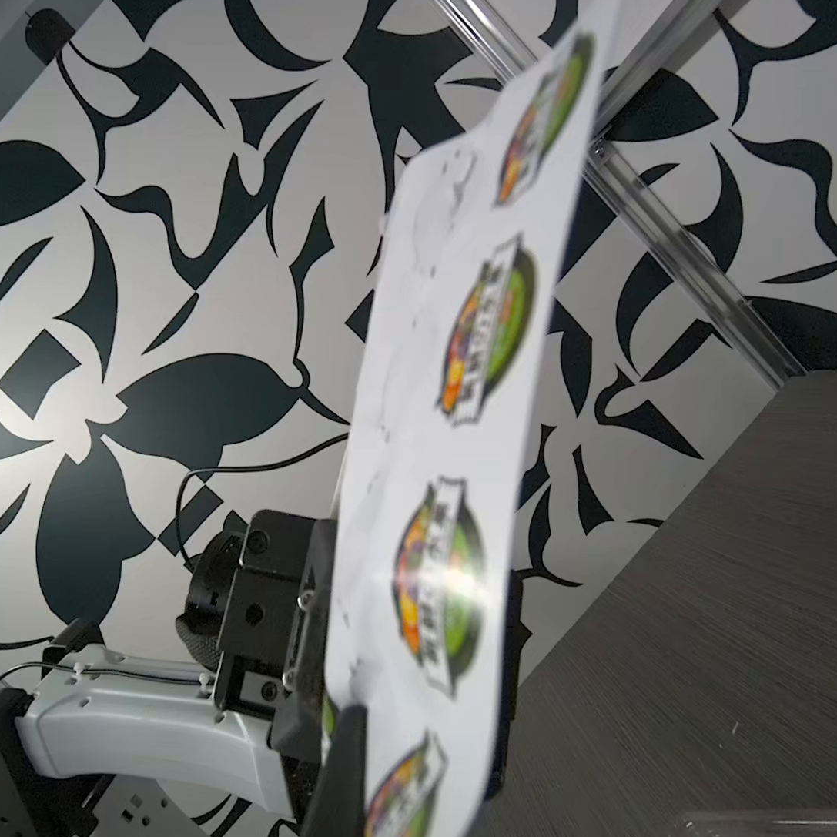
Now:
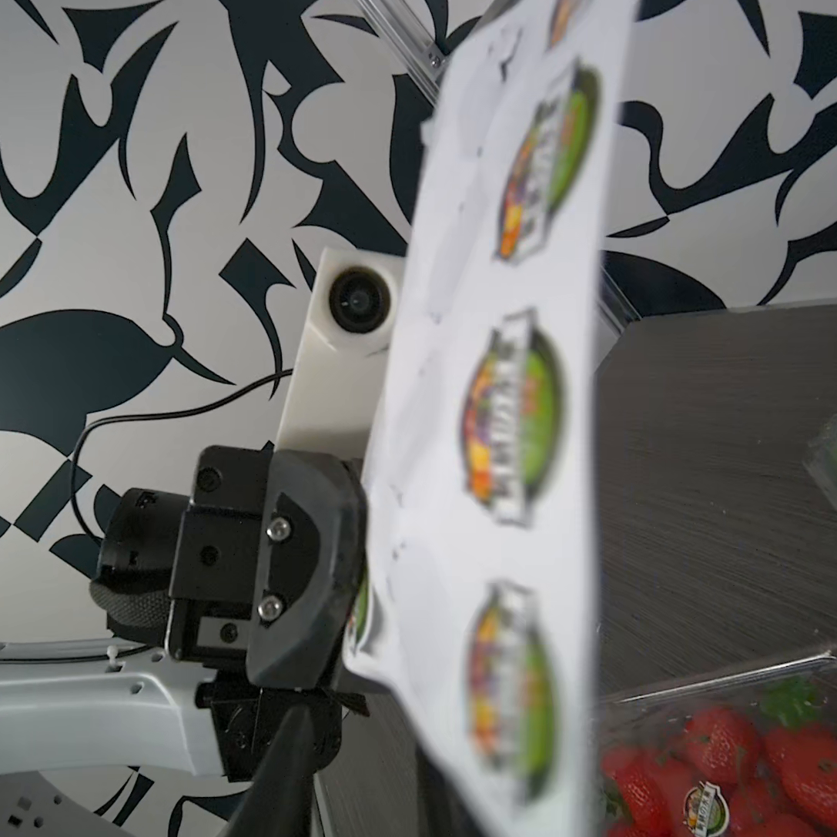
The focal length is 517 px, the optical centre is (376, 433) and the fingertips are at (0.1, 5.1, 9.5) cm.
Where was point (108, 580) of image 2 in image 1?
[191, 617]
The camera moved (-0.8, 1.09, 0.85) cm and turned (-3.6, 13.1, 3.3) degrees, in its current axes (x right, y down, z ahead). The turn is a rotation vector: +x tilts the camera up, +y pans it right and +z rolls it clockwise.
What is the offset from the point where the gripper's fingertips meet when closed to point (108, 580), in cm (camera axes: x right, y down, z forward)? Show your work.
In image 1: (191, 617)
Lens distortion: small, but non-square pixels can throw off triangulation
Estimated depth ≈ 21.9 cm
Right of the camera ≈ -11.3 cm
Down from the camera ≈ 5.8 cm
Offset = (right, down, depth) - fingertips = (-11.3, 5.8, 21.9) - (0.1, 5.1, 9.5) = (-11.4, 0.7, 12.4) cm
If I closed now, would that point be between the fingertips? no
